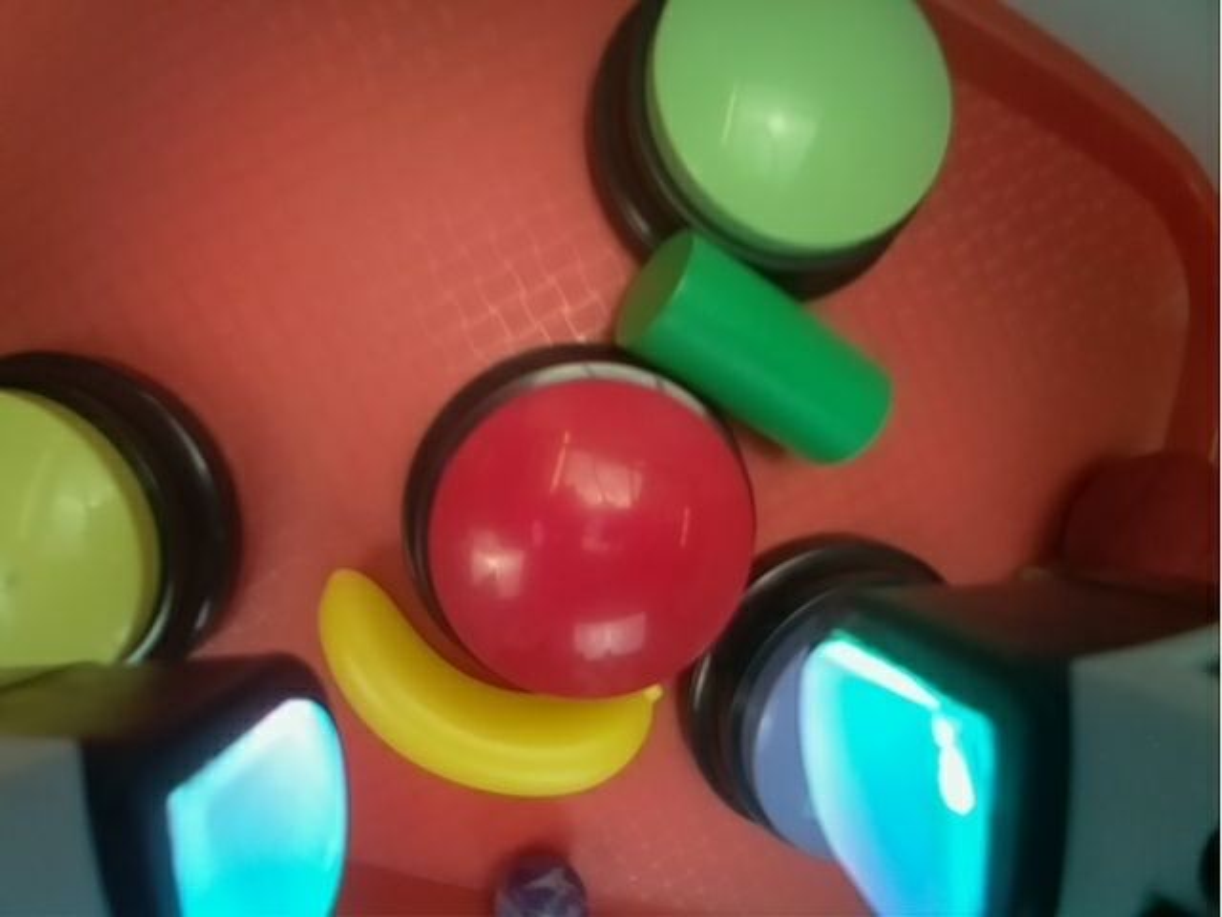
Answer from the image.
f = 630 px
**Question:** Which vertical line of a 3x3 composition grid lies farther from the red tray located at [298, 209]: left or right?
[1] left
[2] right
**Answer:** [2] right

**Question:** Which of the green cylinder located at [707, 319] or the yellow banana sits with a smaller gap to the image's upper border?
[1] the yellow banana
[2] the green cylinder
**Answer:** [2] the green cylinder

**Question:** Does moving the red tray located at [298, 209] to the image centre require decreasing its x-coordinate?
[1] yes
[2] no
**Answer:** [2] no

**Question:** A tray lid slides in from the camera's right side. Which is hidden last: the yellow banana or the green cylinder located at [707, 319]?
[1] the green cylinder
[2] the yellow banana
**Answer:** [2] the yellow banana

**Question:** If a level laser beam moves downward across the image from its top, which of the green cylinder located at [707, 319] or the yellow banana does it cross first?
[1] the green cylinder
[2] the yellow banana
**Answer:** [1] the green cylinder

